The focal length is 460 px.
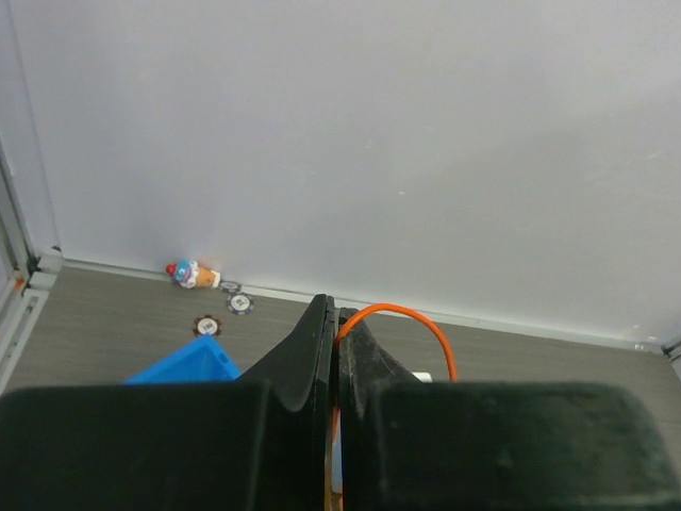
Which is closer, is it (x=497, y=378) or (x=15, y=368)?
(x=15, y=368)

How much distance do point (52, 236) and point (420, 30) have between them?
557mm

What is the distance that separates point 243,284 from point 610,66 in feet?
1.850

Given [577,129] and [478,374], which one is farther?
[478,374]

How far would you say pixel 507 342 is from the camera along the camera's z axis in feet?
2.675

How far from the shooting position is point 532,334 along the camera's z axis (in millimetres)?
845

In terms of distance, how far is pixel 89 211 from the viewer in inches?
24.14

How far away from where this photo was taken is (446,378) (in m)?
0.721

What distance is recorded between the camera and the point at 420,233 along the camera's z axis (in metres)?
0.664

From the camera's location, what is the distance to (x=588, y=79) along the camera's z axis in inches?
19.43

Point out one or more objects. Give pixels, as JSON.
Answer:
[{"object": "thin orange cable", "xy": [395, 307]}]

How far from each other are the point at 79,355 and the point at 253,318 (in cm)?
23.2

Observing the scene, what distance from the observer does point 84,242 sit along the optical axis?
0.656 m

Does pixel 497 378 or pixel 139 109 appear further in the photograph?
pixel 497 378

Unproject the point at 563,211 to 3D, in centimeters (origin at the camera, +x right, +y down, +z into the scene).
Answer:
(31.4, -6.2, 64.2)

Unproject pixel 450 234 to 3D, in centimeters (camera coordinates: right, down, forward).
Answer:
(16.1, -3.0, 66.9)

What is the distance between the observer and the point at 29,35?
44.2 cm

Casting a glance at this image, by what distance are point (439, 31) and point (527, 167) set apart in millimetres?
220
